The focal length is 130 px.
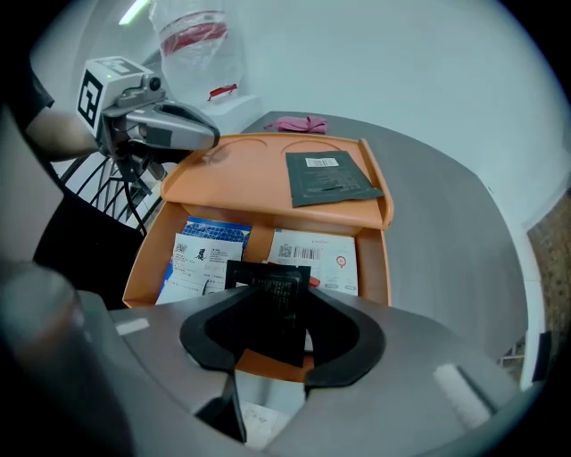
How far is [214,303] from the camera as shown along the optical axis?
6.2 cm

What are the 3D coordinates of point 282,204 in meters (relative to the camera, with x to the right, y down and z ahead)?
(-0.002, -0.016, 0.111)

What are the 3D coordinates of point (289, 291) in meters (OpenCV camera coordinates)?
(0.003, 0.054, 0.100)

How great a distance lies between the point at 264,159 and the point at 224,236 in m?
0.106

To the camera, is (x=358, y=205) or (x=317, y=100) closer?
(x=358, y=205)

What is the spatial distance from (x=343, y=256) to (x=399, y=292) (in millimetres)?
91

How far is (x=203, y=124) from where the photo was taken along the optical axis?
0.113m

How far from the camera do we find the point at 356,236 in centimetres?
14.9

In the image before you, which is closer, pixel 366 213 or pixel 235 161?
pixel 366 213

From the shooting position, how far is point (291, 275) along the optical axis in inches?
4.06

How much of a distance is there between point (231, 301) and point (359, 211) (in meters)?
0.113

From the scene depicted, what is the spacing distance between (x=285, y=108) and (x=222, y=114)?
1.155ft

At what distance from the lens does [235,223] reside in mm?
168

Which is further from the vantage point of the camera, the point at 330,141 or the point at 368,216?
the point at 330,141

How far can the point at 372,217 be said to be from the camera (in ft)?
0.327

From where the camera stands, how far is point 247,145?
17.3 centimetres

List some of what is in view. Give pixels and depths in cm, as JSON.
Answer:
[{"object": "dark grey packet", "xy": [330, 178], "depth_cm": 12.3}, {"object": "white packet", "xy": [314, 260], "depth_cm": 13.7}, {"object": "orange tray", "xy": [242, 170], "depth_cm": 14.0}, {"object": "blue-and-white packet", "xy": [203, 254], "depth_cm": 14.0}, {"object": "small black packet", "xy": [278, 299], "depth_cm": 9.8}]

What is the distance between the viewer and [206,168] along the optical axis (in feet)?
0.486
